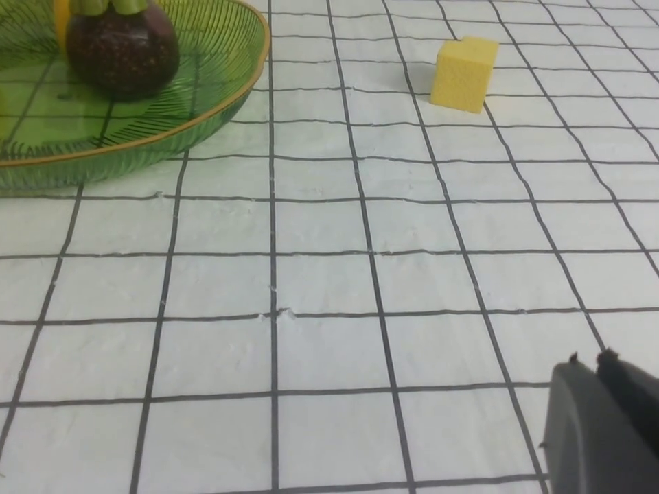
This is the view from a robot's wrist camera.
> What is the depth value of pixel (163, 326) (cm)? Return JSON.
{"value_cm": 26.2}
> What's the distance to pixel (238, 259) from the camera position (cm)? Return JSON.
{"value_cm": 29.3}
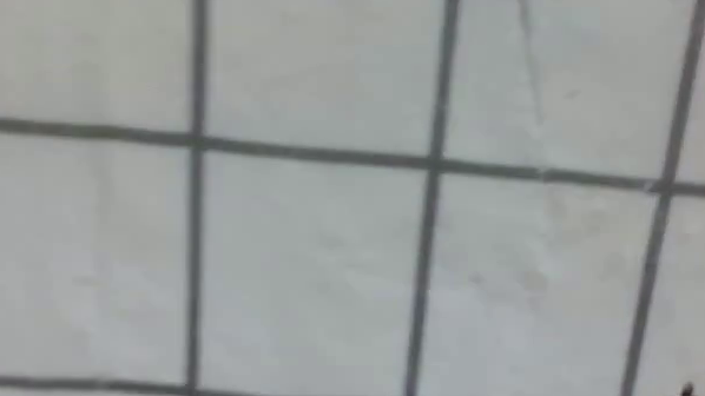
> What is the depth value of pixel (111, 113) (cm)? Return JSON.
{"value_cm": 19.1}
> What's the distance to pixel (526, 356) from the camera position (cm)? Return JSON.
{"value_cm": 19.6}
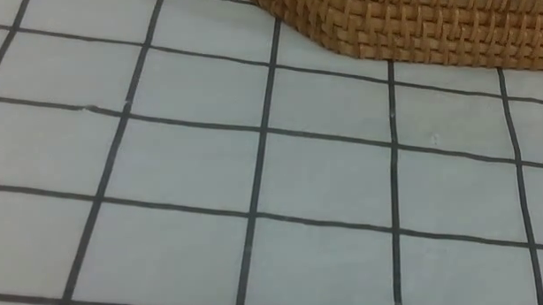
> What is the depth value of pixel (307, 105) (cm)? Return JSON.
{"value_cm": 29.4}
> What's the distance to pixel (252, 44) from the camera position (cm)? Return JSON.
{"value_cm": 31.6}
